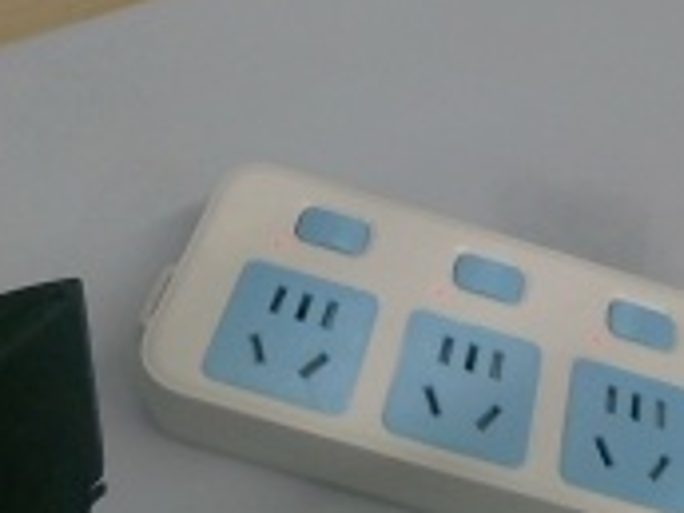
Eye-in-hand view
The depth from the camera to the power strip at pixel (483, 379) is 20.4 cm.
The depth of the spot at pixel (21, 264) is 24.3 cm.
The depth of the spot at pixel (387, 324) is 21.0 cm.
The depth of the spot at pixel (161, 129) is 27.6 cm.
